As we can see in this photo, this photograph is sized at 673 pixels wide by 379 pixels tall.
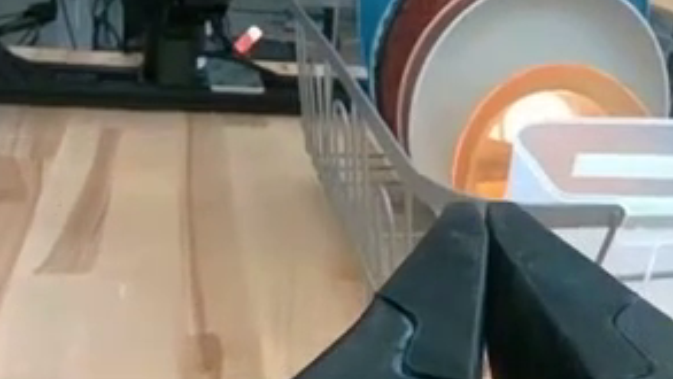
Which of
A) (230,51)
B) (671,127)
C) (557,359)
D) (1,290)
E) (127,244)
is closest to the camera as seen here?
(557,359)

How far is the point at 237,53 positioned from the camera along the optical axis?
75.5cm

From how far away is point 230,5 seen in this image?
0.714 meters

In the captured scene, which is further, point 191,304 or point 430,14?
point 430,14

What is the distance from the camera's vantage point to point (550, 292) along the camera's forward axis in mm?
74

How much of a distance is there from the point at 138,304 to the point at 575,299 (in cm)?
38.8

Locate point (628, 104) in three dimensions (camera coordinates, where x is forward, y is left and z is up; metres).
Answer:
(0.480, -0.196, 0.056)

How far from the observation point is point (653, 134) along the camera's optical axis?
33.0 cm

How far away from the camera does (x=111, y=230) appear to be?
50.4cm

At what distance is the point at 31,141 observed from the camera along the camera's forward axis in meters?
0.621

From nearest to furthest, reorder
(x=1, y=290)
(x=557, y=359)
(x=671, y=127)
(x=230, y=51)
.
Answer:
(x=557, y=359), (x=671, y=127), (x=1, y=290), (x=230, y=51)

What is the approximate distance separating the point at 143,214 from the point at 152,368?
0.166 m

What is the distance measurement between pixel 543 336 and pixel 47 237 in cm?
46.3

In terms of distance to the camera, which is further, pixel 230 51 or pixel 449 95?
pixel 230 51

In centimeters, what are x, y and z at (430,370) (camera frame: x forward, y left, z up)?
(6.2, -0.8, -1.5)

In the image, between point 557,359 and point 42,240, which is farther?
point 42,240

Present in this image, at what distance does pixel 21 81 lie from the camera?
0.686 metres

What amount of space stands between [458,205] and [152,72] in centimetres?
64.6

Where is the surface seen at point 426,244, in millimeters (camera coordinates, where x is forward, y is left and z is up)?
(89, -11, -6)

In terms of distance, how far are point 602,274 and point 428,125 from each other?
0.409 meters

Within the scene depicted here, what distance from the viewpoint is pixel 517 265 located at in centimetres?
8.2

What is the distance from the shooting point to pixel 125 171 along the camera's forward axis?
1.932ft

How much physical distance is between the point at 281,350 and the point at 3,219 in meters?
0.216
